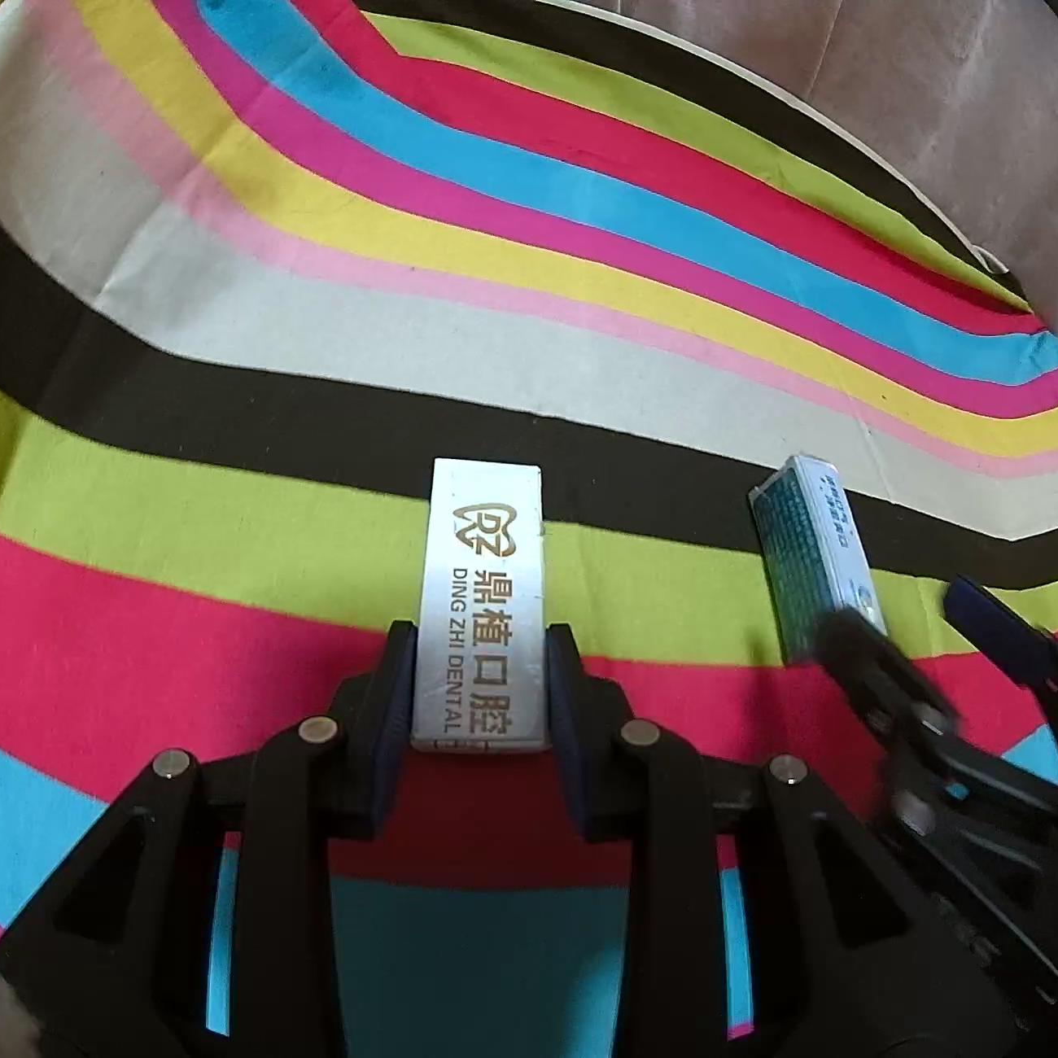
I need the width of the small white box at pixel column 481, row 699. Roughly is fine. 1 inch
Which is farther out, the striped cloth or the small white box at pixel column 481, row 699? The striped cloth
